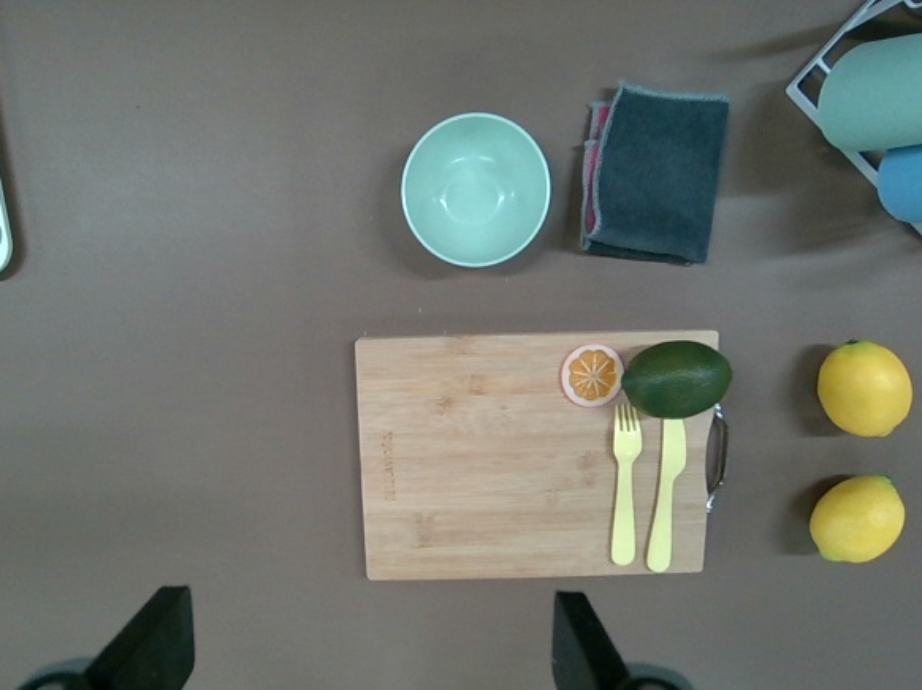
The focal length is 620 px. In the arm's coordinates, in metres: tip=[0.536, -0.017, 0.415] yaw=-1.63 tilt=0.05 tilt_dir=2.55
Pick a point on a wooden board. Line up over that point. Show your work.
Wooden board: pixel (495, 459)
Going straight down, the gripper lands at: (414, 376)
Offset right in the picture ≈ 0.074 m
Offset up in the picture ≈ -0.081 m
Picture right, in the arm's axes = (cos(yaw), sin(yaw)) = (cos(-1.63), sin(-1.63)) = (-0.059, -0.998)
Picture up, in the arm's axes = (-sin(yaw), cos(yaw)) = (0.998, -0.059)
Move = offset right × picture right + offset up × picture up = 0.074 × (-0.059, -0.998) + (-0.081) × (0.998, -0.059) = (-0.085, -0.069) m
Goal = tip + move = (0.536, -0.017) + (-0.085, -0.069) = (0.451, -0.086) m
Length of the move = √((-0.085)² + (-0.069)²) = 0.109 m
Lined up already (within 0.02 m)? 0.109 ≥ 0.02, so no
